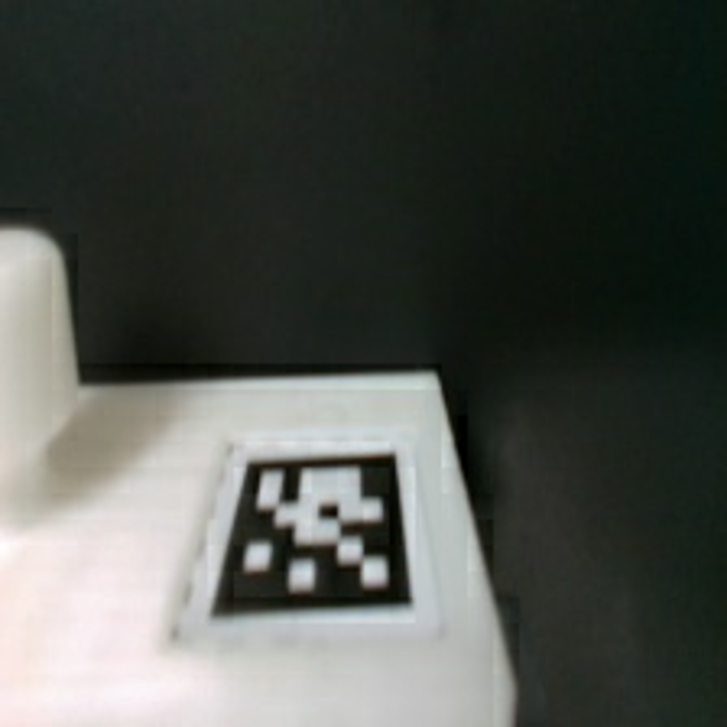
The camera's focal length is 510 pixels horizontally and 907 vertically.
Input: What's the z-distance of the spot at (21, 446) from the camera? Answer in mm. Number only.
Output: 89
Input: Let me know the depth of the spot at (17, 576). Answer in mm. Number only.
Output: 92
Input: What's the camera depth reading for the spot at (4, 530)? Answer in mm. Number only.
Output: 93
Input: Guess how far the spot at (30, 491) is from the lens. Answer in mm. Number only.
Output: 92
